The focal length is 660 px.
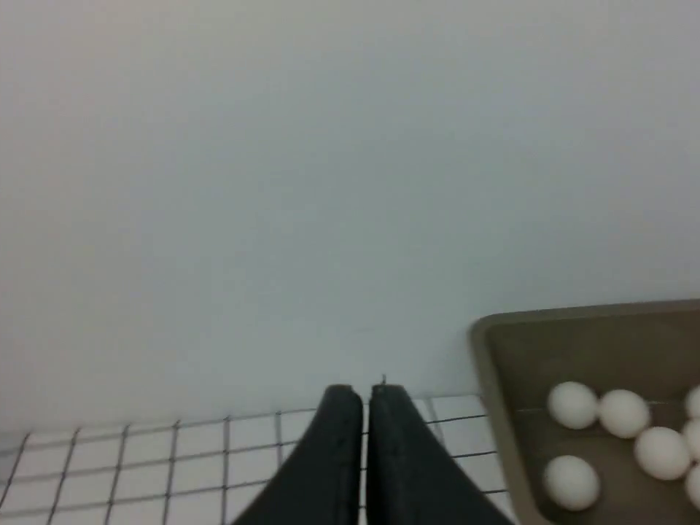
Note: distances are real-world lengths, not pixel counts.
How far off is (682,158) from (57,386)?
53.8 centimetres

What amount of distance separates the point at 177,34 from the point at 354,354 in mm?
298

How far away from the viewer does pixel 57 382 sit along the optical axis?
1.788 ft

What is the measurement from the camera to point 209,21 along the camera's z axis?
404mm

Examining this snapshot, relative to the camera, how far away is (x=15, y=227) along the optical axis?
0.458m

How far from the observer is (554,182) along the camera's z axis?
51.4 cm

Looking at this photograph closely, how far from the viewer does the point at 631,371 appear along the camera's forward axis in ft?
1.885

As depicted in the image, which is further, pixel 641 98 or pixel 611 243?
pixel 611 243

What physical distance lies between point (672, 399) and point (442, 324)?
216mm

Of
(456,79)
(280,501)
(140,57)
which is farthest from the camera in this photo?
(456,79)

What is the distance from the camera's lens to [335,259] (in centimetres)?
51.9

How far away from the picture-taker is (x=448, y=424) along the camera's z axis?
22.95 inches

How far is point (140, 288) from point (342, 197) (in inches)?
6.65

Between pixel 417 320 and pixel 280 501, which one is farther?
pixel 417 320

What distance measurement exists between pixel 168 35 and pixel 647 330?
0.435 m

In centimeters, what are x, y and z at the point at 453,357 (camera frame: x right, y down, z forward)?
(9.4, 8.6, 59.2)

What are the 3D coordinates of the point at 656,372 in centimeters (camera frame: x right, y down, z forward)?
(26.7, 9.6, 57.3)

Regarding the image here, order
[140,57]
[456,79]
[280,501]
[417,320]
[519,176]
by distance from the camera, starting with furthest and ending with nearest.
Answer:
[417,320]
[519,176]
[456,79]
[140,57]
[280,501]

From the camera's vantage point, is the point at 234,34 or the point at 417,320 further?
the point at 417,320

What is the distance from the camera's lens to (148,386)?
563 mm

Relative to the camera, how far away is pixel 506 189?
50.9cm

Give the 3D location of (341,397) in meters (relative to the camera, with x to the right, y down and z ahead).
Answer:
(-0.001, 0.023, 0.110)

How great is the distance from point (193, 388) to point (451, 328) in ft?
0.756
